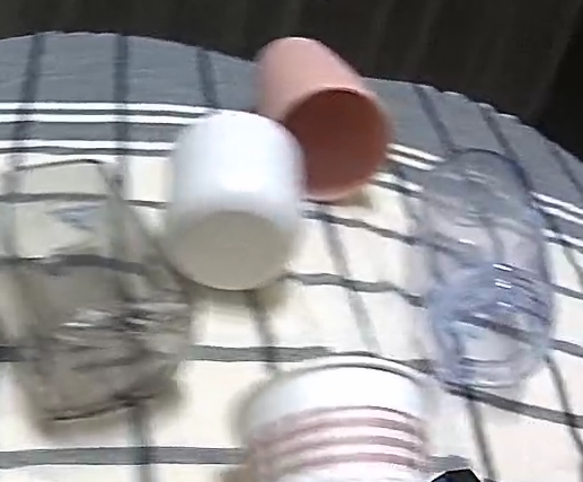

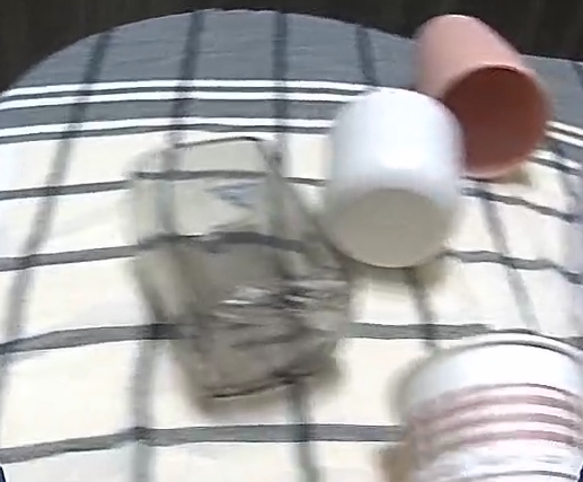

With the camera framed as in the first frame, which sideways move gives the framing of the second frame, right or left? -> Left.
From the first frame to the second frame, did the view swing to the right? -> No.
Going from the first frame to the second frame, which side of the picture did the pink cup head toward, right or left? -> Right.
